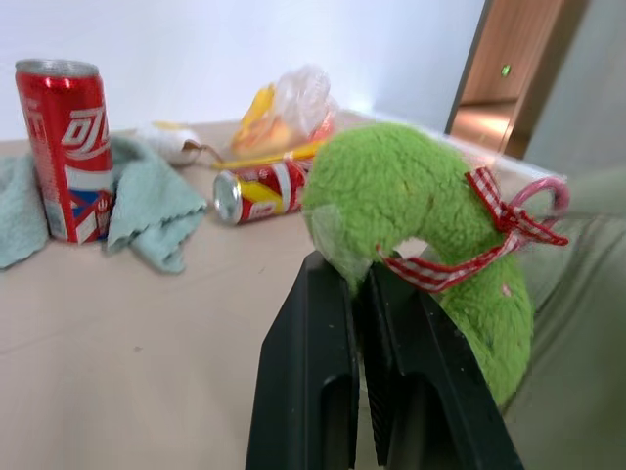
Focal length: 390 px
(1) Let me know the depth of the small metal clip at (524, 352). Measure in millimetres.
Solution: There isn't a small metal clip in this view.
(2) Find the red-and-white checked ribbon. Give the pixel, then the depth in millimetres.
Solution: (509, 220), 87 millimeters
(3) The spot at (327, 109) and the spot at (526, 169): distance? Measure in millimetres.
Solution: Roughly 510 millimeters.
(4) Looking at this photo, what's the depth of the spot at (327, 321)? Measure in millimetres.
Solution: Around 66 millimeters.
